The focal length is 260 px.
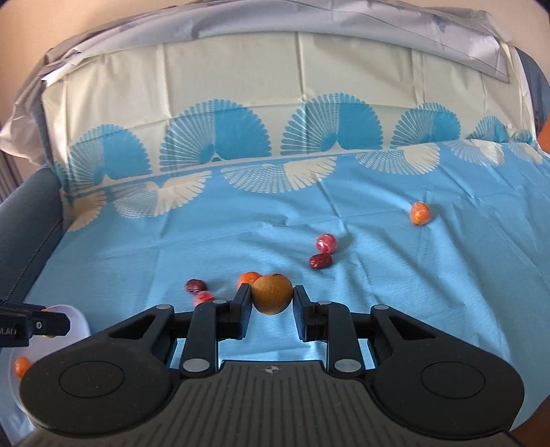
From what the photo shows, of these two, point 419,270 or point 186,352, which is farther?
point 419,270

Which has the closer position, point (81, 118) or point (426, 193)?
point (426, 193)

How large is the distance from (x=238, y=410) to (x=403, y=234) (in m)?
0.403

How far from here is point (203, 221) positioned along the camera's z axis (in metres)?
0.472

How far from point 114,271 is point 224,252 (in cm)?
20.9

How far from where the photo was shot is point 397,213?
1.385 feet

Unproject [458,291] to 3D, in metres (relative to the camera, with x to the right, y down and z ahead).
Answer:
(0.250, 0.083, 0.275)

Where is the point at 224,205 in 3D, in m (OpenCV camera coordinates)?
(-0.095, -0.049, 0.501)

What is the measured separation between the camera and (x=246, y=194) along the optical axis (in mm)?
526

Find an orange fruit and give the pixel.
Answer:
[21, 365]

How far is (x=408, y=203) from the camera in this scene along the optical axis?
1.411ft

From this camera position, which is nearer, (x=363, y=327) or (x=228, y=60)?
(x=363, y=327)

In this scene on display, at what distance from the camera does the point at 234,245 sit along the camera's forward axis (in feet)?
1.348

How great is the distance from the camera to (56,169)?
0.528 m

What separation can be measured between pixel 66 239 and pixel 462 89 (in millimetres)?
1191

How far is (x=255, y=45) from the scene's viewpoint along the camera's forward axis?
0.489m

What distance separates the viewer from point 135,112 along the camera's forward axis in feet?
1.703

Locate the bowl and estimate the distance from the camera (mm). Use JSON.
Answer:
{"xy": [77, 317], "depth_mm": 287}

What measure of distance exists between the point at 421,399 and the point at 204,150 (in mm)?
629
